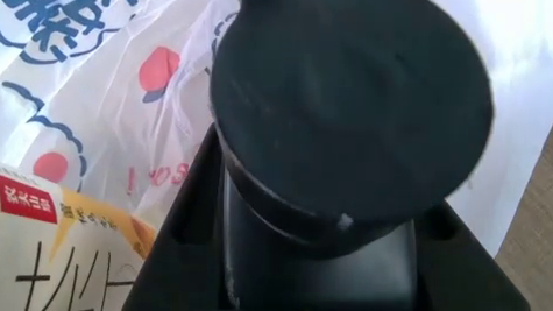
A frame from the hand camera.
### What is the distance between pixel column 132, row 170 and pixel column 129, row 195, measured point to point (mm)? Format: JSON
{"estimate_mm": 12}

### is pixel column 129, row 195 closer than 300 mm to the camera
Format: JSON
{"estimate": true}

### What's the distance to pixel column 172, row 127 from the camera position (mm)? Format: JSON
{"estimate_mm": 182}

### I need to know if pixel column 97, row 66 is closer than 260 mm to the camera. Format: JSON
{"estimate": true}

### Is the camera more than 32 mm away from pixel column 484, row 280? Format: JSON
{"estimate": true}

